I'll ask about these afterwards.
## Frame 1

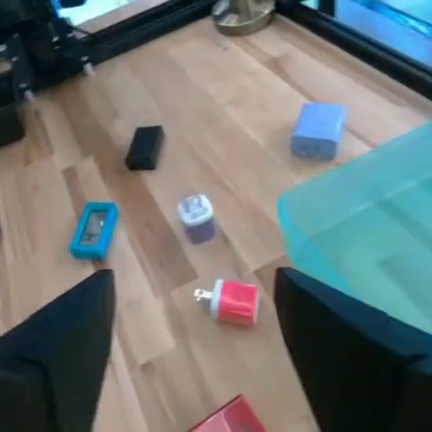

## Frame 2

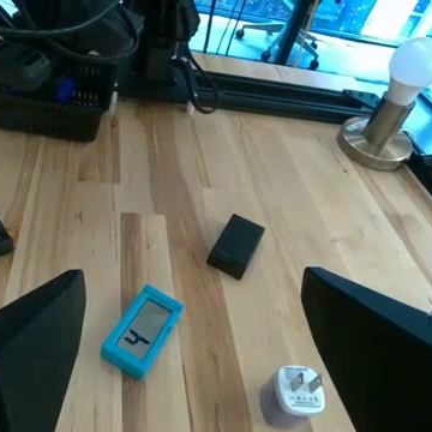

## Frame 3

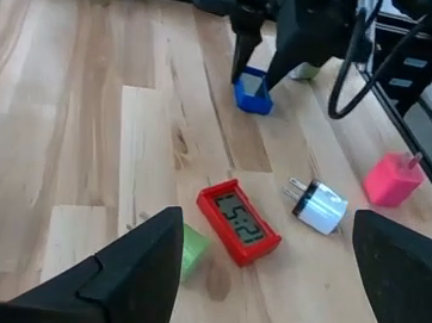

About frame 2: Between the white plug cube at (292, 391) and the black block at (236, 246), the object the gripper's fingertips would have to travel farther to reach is the black block.
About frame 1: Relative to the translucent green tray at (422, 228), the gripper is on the left.
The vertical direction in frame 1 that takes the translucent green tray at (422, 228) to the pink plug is down.
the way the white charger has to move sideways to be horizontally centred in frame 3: left.
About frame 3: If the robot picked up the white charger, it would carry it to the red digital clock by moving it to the left in the frame.
